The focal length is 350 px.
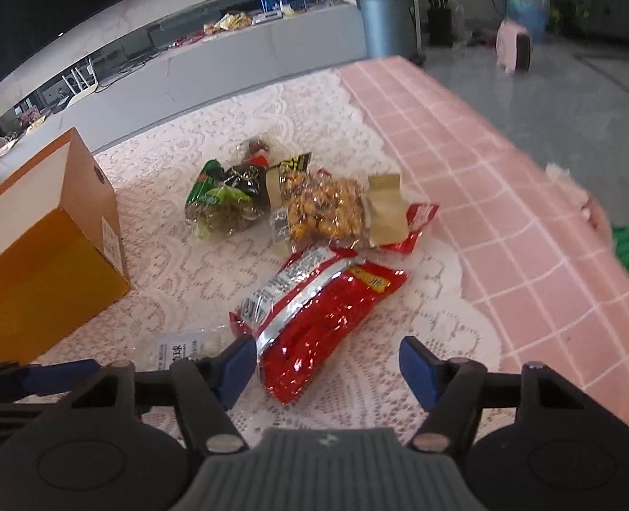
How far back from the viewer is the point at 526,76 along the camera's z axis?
125.5cm

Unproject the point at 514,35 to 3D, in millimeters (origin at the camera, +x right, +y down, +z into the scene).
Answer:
(861, -974, 1133)

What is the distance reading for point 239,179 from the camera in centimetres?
30.4

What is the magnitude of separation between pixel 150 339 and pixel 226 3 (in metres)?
1.853

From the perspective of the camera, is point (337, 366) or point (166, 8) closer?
point (337, 366)

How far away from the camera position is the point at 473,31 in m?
1.609

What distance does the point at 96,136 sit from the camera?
1.532 meters

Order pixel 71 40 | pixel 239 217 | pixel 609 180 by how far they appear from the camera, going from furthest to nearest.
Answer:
pixel 71 40 > pixel 609 180 > pixel 239 217

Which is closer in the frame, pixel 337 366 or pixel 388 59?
pixel 337 366

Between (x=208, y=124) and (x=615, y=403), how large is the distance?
22.82 inches

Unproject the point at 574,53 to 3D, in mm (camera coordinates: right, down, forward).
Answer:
(1562, -1246, 1432)

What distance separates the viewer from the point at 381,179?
296 millimetres

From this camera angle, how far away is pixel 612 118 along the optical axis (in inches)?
38.35

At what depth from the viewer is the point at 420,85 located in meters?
0.452

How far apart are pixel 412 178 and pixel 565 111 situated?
1245 millimetres

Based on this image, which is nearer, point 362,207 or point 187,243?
point 362,207

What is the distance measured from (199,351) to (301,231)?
117 mm

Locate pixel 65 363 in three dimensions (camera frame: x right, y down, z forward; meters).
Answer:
(-0.165, 0.070, 0.181)

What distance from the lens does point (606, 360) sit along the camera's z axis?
0.173 metres

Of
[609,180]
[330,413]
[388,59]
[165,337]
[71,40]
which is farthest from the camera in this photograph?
[71,40]

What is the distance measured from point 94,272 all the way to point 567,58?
2276 mm

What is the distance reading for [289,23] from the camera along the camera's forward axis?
53.87 inches

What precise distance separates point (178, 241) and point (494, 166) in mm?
324
